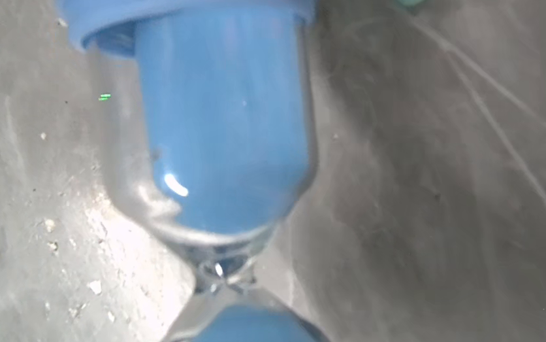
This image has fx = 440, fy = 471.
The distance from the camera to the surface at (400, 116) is 147 mm.
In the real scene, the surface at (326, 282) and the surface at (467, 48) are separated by 84 mm, point to point.
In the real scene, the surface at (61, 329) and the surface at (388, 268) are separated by 119 mm, point to point.
